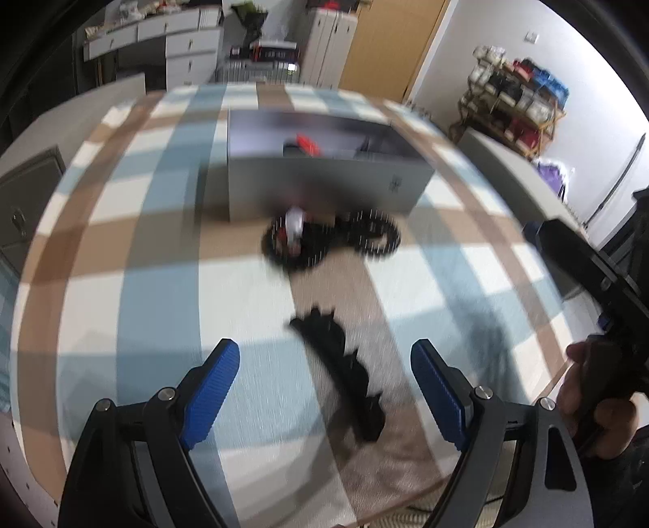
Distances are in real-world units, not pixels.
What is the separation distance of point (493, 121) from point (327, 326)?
1.67 m

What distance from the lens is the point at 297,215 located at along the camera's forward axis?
0.602ft

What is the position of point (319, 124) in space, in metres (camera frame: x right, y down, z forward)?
(-0.005, -0.159, 0.224)

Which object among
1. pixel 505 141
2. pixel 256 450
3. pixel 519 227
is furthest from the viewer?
pixel 505 141

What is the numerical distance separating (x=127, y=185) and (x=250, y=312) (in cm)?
19.8

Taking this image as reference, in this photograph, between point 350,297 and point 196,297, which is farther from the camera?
point 350,297

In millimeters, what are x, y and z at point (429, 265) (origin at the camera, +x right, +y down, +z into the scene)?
(96, -12, 216)

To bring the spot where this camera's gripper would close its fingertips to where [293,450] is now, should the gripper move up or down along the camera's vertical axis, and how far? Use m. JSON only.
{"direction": "down", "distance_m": 0.061}

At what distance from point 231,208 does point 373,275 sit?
4.78 inches

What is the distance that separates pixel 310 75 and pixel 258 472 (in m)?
1.78

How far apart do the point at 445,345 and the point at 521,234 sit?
306mm

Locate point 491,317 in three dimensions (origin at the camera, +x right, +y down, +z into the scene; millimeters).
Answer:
(163, 38, 202)

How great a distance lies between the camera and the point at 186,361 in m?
0.13

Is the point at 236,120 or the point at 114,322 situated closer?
the point at 114,322

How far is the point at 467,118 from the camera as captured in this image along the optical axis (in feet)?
4.21

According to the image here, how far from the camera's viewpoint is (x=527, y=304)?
229 millimetres

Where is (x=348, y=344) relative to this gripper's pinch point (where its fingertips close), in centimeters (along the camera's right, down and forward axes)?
(1.6, 0.9, 2.8)

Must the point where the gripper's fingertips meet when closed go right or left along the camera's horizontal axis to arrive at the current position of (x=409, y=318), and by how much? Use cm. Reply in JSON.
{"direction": "right", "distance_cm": 6.4}

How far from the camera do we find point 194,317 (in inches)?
5.60

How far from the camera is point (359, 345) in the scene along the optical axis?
16.0cm

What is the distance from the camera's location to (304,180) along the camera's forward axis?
6.87 inches

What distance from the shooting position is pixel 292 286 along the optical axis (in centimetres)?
17.2

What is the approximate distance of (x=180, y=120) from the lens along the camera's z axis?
0.27m

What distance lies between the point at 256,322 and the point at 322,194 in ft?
0.36

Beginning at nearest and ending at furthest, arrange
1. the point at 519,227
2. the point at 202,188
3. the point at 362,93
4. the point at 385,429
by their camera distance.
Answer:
the point at 385,429 < the point at 202,188 < the point at 519,227 < the point at 362,93

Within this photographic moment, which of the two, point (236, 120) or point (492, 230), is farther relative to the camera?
point (492, 230)

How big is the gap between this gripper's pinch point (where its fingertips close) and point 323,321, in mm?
27
